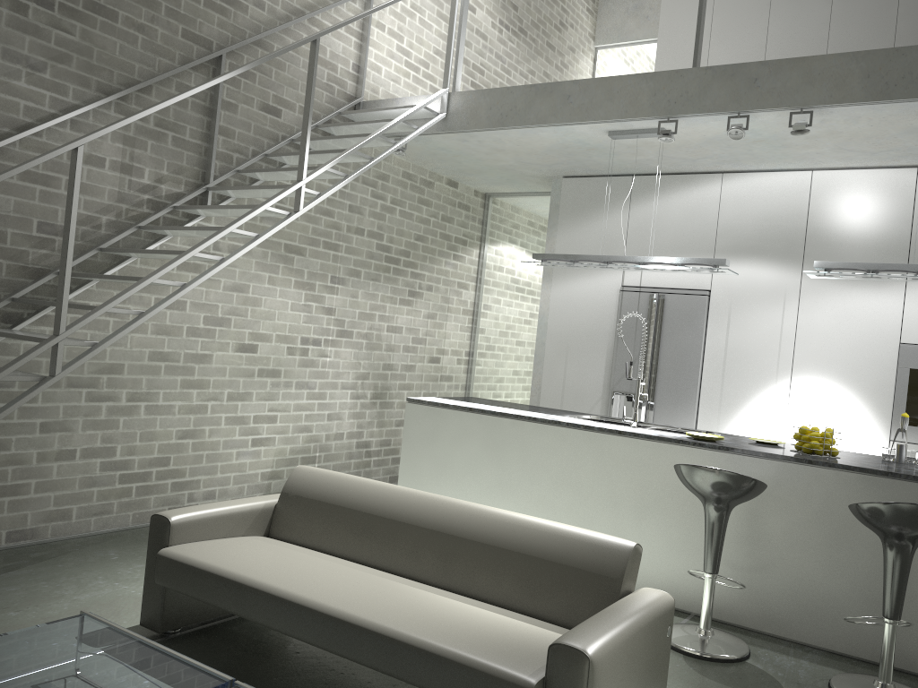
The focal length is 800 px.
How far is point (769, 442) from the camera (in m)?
4.888
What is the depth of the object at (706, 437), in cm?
470.0
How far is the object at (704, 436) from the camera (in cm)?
470.0
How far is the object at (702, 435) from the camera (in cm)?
470.0
